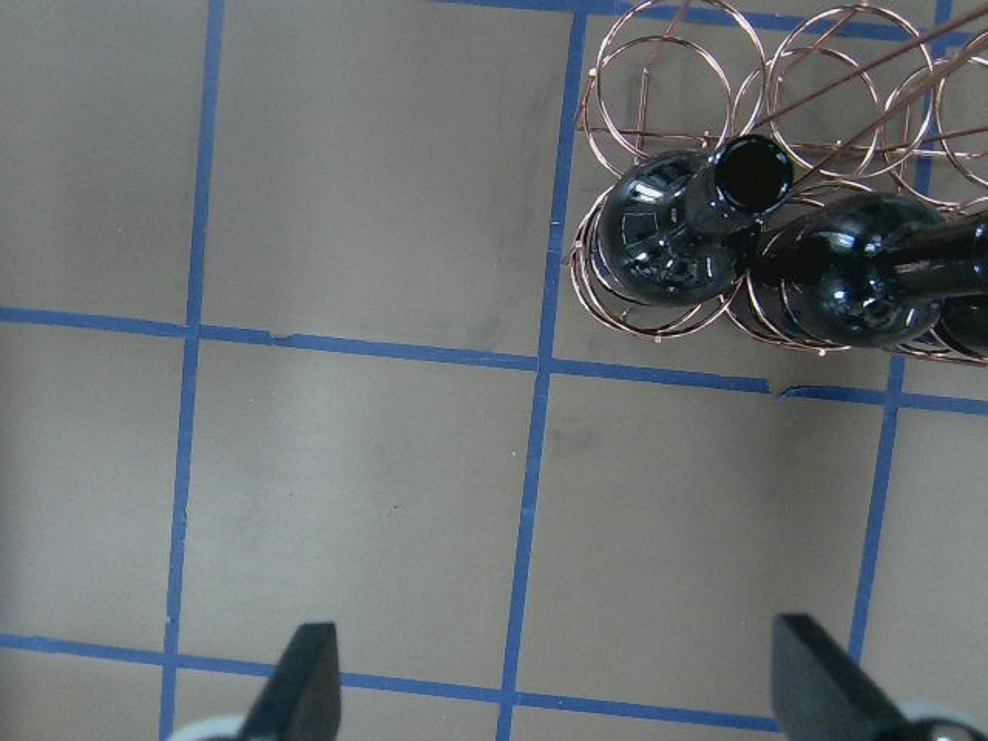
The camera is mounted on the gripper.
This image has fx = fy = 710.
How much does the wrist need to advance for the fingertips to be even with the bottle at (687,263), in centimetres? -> Around 15.7cm forward.
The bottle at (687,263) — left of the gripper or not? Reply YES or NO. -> NO
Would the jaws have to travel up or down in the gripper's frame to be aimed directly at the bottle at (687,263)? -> Shift up.
